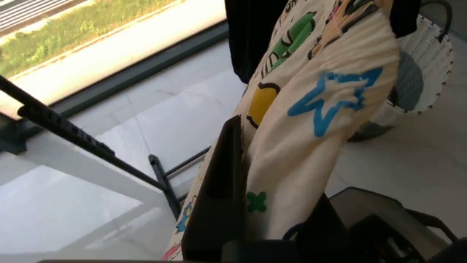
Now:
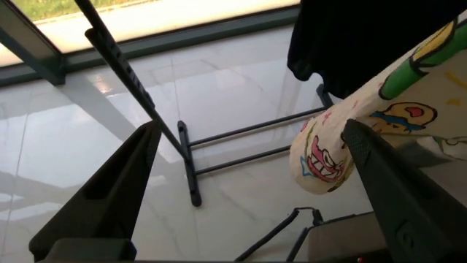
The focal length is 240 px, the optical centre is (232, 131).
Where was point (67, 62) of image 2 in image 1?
[23, 128]
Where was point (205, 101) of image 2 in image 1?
[169, 129]
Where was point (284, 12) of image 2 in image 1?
[223, 25]
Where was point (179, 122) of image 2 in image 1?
[150, 156]
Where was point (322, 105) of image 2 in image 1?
hidden
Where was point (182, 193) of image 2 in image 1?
[168, 224]
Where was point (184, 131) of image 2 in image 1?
[157, 163]
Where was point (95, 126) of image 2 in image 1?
[68, 182]
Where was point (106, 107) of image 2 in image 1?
[75, 160]
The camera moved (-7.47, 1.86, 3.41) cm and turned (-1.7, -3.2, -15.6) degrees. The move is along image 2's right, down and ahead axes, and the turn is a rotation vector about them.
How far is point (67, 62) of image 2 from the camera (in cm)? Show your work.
Match in image 1: (23, 128)
Lens distortion: small
Corrected for the turn = (23, 128) rotated by (1.7, 3.2, 15.6) degrees = (54, 69)
Shift in x = 54 - 67 = -13 px
Pixels from centre = 54 - 232 = -178 px
Depth = (focal length × move right - pixels from centre × move ahead) / shift = (240 × (-7.47) - (-178) × 3.41) / (-13) = (-1792.8 - (-606.98)) / (-13) = -1185.82 / (-13) = 91.2 cm
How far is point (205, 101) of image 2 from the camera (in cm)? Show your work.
Match in image 1: (169, 129)
Lens distortion: small
Corrected for the turn = (169, 129) rotated by (1.7, 3.2, 15.6) degrees = (187, 107)
Shift in x = 187 - 205 = -18 px
Pixels from centre = 187 - 232 = -45 px
Depth = (focal length × move right - pixels from centre × move ahead) / shift = (240 × (-7.47) - (-45) × 3.41) / (-18) = (-1792.8 - (-153.45)) / (-18) = -1639.35 / (-18) = 91.1 cm
